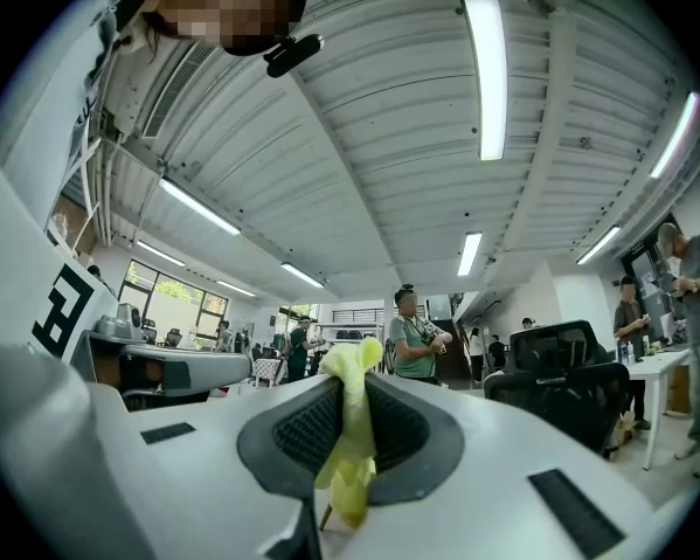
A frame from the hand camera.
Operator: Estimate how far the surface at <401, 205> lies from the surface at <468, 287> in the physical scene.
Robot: 10.6 feet
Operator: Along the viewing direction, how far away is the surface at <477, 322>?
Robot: 17.6 feet
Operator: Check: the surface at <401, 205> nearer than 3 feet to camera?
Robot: No
